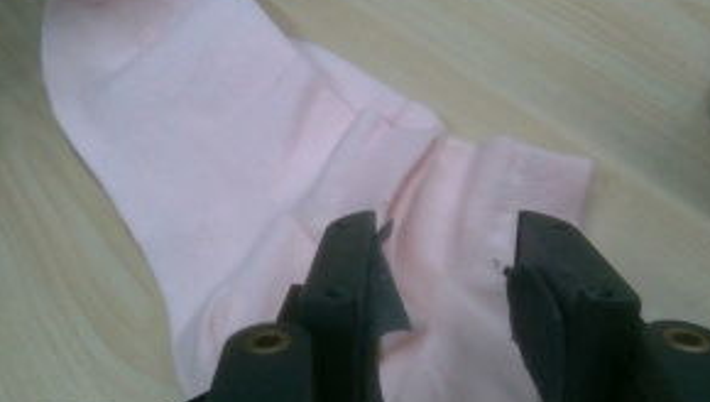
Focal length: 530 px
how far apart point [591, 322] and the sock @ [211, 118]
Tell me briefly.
approx 15.1 cm
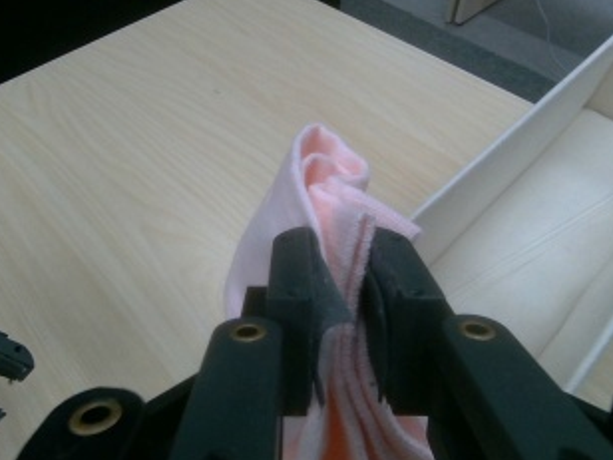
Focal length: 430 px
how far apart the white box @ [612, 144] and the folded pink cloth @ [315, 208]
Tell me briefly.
approx 36.6 cm
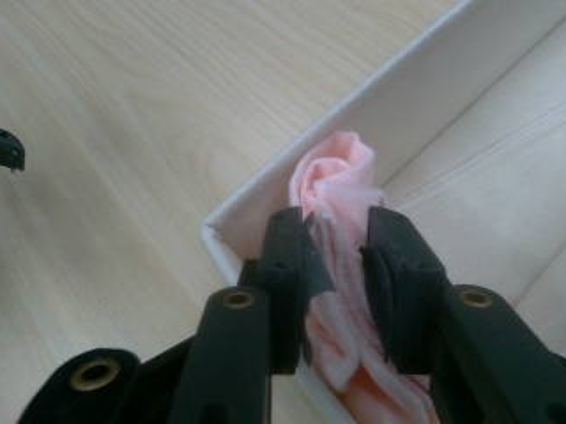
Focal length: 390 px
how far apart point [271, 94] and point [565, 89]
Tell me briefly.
approx 17.9 cm
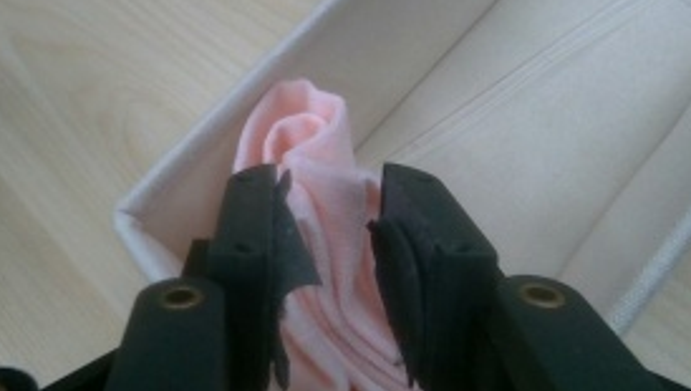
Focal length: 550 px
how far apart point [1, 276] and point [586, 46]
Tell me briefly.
approx 27.1 cm
